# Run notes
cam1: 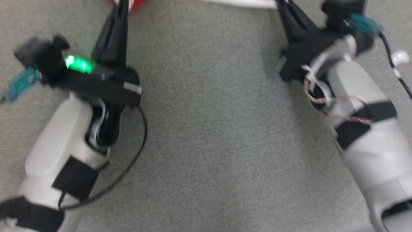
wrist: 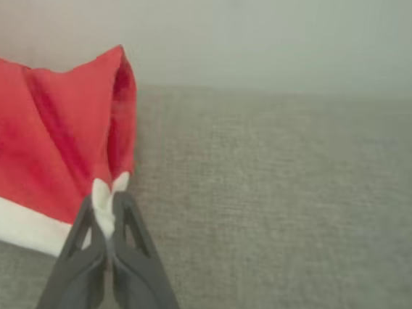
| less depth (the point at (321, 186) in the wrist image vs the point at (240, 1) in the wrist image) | point at (321, 186) in the wrist image |
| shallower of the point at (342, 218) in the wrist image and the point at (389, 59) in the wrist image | point at (342, 218) in the wrist image |
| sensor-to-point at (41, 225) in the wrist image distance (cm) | 11.9 |
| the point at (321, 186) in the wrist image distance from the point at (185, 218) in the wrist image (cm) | 6.0 |
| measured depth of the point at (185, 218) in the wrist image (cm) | 13.5 |
